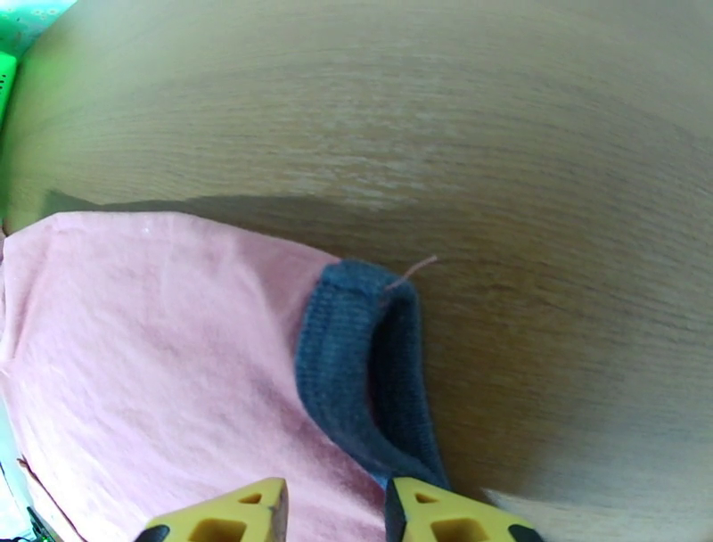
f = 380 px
I'd like the distance from the camera to the surface at [46, 232]. Report lengths in centimetres. Roughly is fine. Tell me briefly. Answer: Close to 17 centimeters.
Report the point-to-point distance between the surface at [288, 427] and the surface at [407, 357]. Report lengths in centimetres. Roughly is fine. Tell me briefly. Answer: Estimated: 5 centimeters.
Determine the distance from the surface at [598, 266] to the surface at [517, 251]. Report lengths in centimetres. Roughly is fine. Tell me briefly. Answer: The distance is about 2 centimeters.
Distance between the surface at [411, 181] and the surface at [46, 232] please
Report lengths in centimetres. Roughly is fine. Tell me briefly. Answer: Just about 22 centimeters.
What's the camera's distance to the surface at [598, 266]? Report lengths in centimetres. Roughly is fine. Tell me briefly. Answer: About 8 centimeters.
